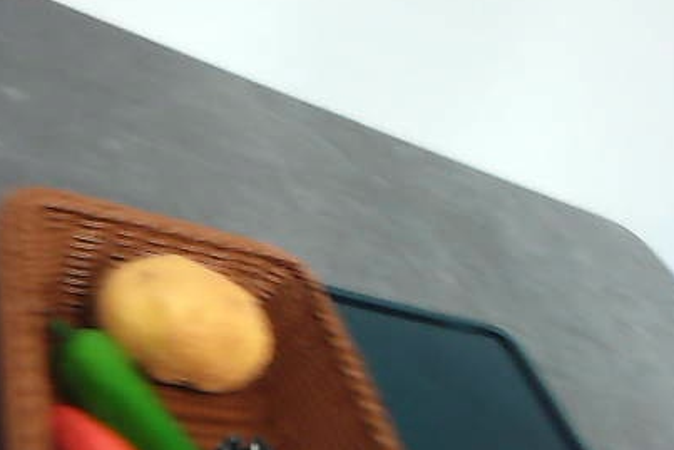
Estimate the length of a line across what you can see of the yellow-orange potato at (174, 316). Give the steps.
True span ≈ 9.4 cm
Edge pixels: (107, 270), (260, 376)
Span in the image = √((260 - 107)² + (376 - 270)²) = 186 px
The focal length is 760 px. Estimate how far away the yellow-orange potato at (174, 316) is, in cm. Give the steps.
Depth = focal length × true span / span in the image = 760 × 9.4 / 186 = 38.4 cm
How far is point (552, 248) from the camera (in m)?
0.910
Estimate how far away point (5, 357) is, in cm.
29.7
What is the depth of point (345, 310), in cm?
56.7
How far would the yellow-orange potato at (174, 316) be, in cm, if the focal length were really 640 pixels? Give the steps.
Depth = focal length × true span / span in the image = 640 × 9.4 / 186 = 32.3 cm
